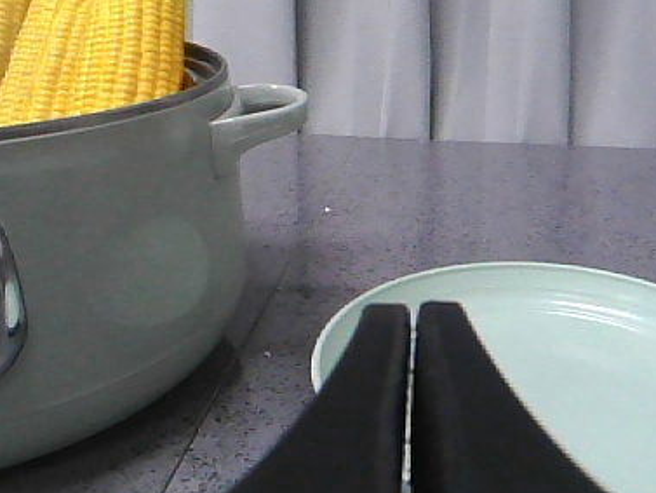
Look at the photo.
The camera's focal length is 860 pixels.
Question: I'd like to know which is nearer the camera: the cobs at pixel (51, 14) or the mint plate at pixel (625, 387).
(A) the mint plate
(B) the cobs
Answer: A

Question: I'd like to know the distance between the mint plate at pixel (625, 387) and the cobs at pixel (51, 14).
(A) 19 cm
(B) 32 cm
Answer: B

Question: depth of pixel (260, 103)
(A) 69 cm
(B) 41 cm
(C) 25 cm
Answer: B

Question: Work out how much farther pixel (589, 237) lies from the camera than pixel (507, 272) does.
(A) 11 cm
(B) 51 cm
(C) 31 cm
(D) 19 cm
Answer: A

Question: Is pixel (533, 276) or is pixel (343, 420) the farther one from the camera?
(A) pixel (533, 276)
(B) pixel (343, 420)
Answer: A

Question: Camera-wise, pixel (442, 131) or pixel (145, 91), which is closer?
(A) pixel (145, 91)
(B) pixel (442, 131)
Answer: A

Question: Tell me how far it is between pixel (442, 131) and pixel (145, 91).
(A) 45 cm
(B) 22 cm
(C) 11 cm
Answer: A

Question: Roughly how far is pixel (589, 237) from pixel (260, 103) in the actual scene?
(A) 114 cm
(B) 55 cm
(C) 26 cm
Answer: C

